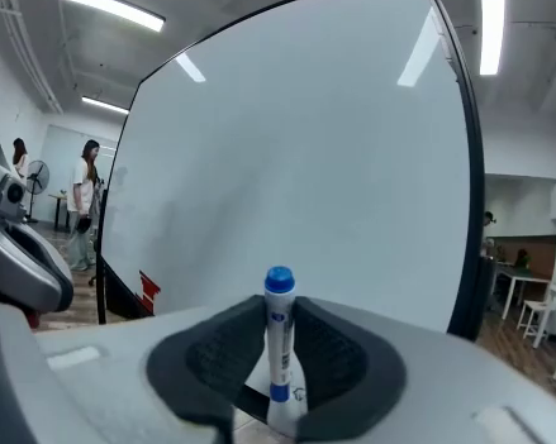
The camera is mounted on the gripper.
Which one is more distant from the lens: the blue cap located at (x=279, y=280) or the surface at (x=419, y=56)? The surface at (x=419, y=56)
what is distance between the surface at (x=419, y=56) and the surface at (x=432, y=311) 38.8 centimeters
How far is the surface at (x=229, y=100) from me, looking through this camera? 37.4 centimeters
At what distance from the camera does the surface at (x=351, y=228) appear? 25.4 centimeters
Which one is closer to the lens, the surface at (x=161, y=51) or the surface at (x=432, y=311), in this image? The surface at (x=432, y=311)
